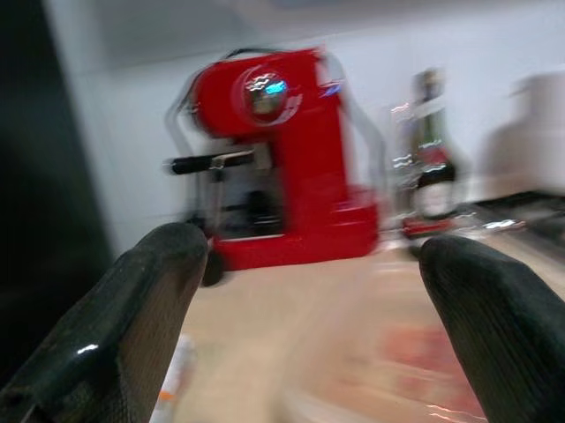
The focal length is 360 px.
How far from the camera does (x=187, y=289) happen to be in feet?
0.278

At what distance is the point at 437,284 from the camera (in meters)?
0.090

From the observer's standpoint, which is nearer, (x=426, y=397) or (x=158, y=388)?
(x=158, y=388)

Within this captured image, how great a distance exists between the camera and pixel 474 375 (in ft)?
0.246

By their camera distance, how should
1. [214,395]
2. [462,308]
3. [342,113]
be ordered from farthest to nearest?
1. [342,113]
2. [214,395]
3. [462,308]

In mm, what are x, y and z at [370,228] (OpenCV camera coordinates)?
(119, 24, 497)

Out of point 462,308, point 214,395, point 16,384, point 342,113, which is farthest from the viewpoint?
point 342,113

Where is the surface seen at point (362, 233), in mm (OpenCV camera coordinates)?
(107, 31, 497)

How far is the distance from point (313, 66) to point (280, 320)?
1.009ft

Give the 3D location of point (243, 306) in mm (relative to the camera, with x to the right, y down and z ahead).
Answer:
(-47, 109, 414)

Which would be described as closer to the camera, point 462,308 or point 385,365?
point 462,308

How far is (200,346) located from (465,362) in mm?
309

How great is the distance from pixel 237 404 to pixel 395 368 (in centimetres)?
11.9

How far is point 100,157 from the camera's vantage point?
2.295ft

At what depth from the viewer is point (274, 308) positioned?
39.6 centimetres

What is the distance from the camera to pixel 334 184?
0.487 metres

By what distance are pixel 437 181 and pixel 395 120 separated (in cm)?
15.0

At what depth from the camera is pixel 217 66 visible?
0.463 meters

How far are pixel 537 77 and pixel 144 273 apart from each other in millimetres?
604

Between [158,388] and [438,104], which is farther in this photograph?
[438,104]

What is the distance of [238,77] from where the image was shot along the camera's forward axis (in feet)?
1.490

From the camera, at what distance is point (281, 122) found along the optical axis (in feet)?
1.522
